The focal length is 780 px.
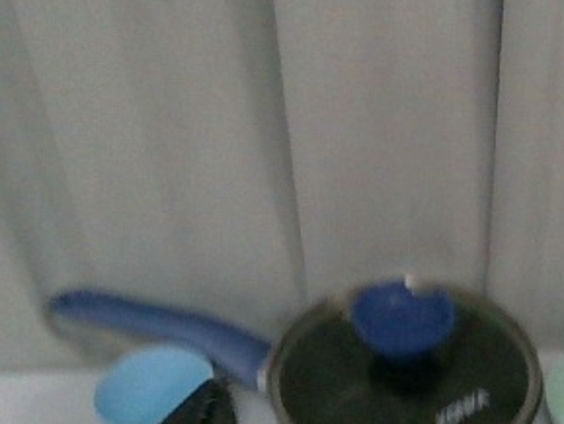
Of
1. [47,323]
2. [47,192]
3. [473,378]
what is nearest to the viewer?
[473,378]

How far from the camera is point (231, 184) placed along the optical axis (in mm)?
504

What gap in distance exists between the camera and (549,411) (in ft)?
1.626

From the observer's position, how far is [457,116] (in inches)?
18.05

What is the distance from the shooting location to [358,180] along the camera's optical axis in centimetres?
48.9

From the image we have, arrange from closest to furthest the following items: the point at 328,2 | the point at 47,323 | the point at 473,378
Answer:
1. the point at 328,2
2. the point at 473,378
3. the point at 47,323

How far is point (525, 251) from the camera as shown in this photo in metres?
0.511

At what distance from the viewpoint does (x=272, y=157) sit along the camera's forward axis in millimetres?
493

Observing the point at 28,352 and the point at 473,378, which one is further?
the point at 28,352

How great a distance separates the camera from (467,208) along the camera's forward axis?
0.500m

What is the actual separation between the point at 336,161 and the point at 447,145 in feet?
0.227

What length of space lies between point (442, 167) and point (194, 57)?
16.3 centimetres

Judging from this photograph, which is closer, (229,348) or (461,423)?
(461,423)

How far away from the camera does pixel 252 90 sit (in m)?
0.466

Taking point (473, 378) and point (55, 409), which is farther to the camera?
point (55, 409)

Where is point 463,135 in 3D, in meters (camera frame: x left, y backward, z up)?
(-0.111, -0.466, 0.047)

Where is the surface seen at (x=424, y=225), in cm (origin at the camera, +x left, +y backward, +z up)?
(-9.5, -51.0, -0.9)

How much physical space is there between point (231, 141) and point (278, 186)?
0.044m

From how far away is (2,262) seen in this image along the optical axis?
55.3 cm

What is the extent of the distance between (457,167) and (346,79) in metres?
0.094

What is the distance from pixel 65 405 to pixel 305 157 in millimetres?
291

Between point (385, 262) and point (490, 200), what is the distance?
0.277 feet

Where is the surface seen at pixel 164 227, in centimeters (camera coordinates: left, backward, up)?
(7.5, -52.6, -1.0)
